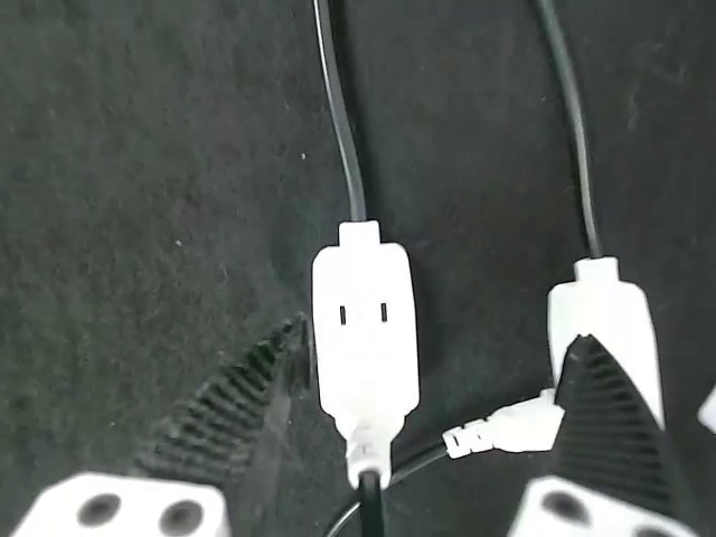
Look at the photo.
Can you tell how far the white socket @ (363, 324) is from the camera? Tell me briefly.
Approximately 135 mm.
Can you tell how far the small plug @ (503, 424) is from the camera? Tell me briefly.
Approximately 156 mm.
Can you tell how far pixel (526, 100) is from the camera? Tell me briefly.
Approximately 154 mm.
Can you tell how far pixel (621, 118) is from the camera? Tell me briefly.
Approximately 154 mm.
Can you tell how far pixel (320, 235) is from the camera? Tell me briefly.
Approximately 162 mm.
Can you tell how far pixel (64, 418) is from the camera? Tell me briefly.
Approximately 174 mm.
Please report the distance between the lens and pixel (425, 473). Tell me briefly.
Roughly 174 mm.
